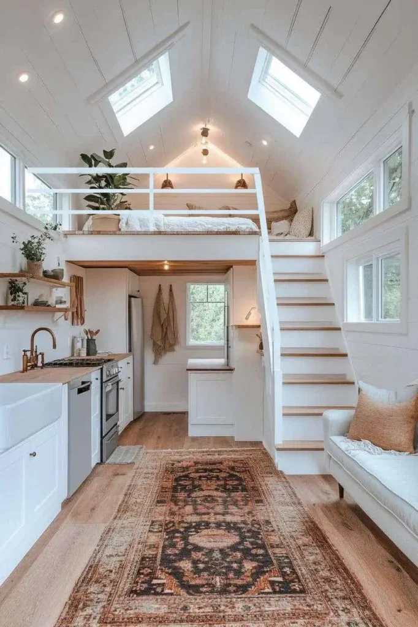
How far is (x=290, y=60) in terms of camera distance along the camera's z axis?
12.9 ft

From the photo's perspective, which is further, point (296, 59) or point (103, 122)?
point (103, 122)

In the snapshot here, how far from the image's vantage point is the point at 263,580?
2.04 meters

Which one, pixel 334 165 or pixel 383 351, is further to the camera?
pixel 334 165

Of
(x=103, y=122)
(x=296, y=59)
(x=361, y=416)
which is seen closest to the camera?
(x=361, y=416)

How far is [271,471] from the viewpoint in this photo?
3520 mm

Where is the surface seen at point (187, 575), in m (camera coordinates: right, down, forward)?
(-0.11, 1.35, 2.09)

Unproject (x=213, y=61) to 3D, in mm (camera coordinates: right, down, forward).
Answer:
(56, -3068, 4941)

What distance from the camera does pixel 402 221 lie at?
300cm

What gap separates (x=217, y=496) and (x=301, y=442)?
0.90 meters

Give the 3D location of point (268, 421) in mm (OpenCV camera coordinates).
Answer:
(593, 1085, 4074)

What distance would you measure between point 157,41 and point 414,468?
439 centimetres

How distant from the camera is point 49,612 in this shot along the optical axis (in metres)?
1.82

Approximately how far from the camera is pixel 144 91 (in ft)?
17.1

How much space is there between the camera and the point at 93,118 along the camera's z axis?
4.39 metres

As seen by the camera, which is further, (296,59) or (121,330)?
(121,330)

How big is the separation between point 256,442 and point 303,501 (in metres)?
1.65

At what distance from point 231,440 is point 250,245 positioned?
221cm

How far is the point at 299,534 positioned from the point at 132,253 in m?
2.97

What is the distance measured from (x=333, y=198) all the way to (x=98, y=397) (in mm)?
3400

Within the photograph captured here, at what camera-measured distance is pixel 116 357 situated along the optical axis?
4750mm

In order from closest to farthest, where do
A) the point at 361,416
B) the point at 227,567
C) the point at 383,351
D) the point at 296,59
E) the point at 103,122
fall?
the point at 227,567 < the point at 361,416 < the point at 383,351 < the point at 296,59 < the point at 103,122

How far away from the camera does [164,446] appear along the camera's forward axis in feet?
14.5
